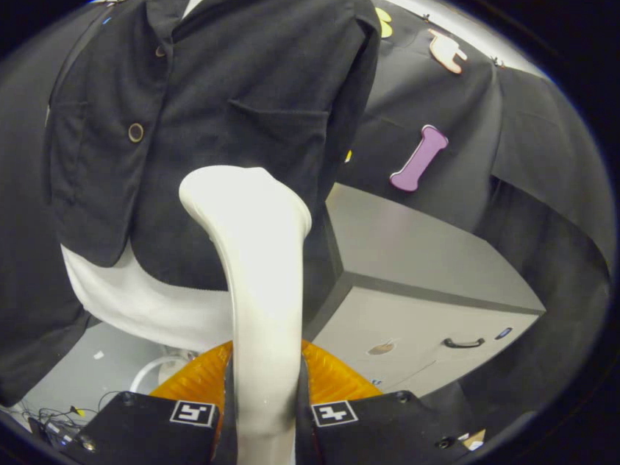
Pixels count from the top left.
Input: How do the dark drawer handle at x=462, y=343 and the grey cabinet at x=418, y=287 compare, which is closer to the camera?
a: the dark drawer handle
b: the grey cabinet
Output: b
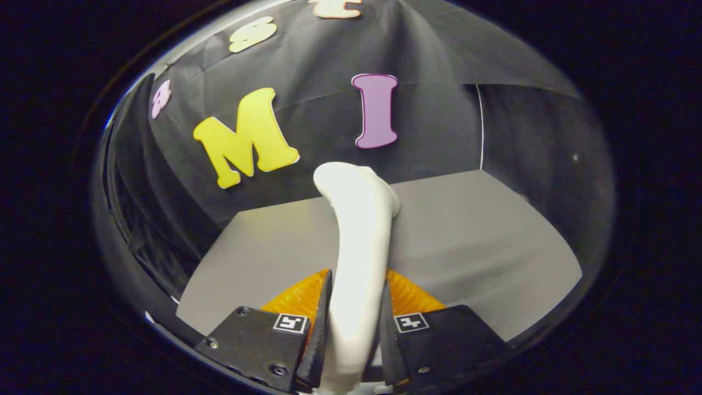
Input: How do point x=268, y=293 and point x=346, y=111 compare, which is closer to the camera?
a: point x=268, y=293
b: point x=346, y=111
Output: a
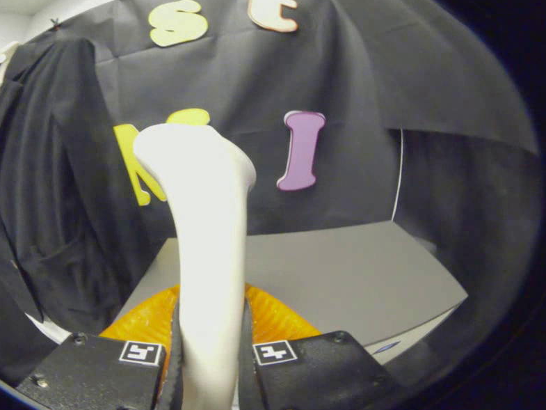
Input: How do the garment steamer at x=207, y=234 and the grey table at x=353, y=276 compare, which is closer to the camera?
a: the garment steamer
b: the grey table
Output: a
